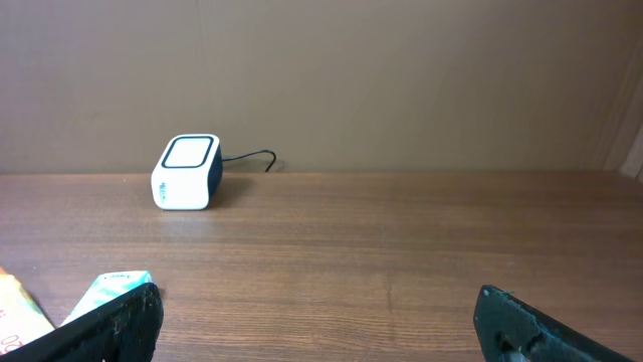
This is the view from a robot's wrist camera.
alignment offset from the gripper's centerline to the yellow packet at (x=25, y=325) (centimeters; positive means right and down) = (-27, 17)
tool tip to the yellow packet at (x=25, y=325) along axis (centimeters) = 14
